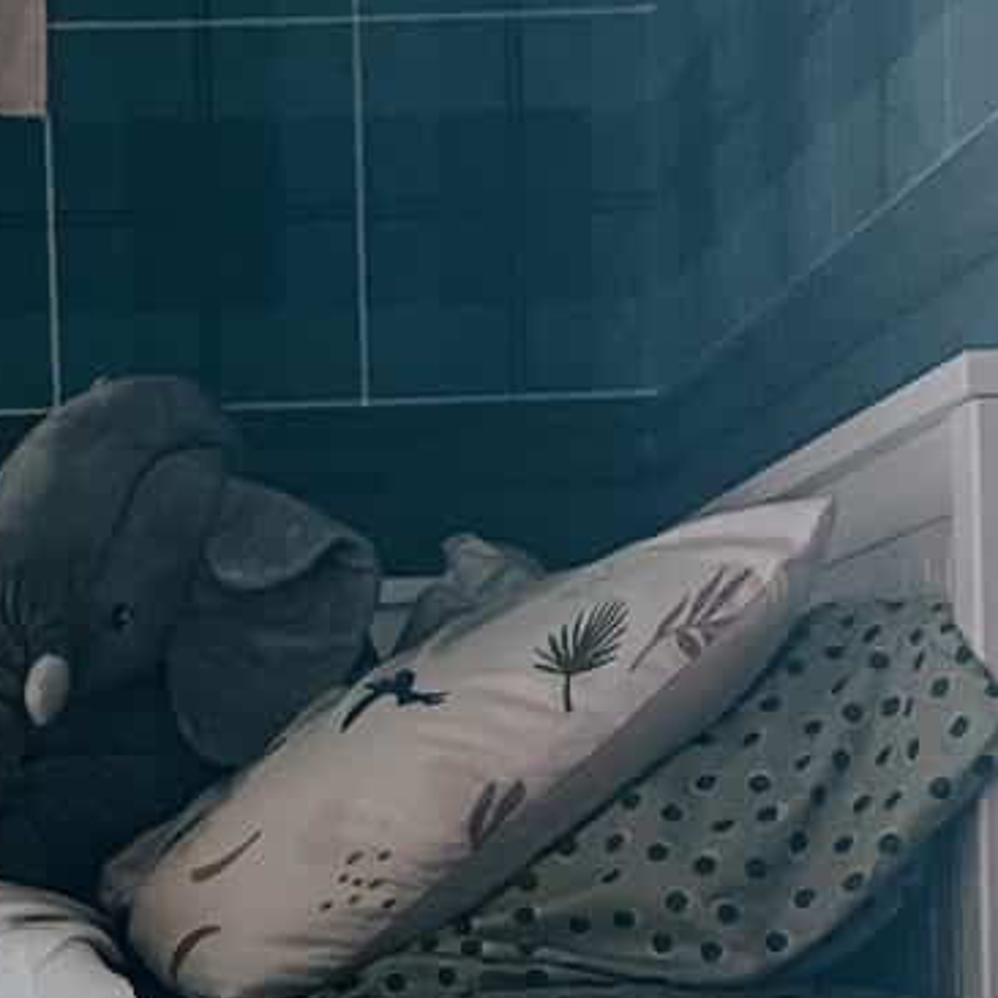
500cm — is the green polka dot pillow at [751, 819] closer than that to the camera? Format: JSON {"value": true}
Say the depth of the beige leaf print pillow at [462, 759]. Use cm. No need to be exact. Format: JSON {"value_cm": 202}
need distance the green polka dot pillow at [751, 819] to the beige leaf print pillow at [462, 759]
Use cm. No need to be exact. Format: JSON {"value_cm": 16}
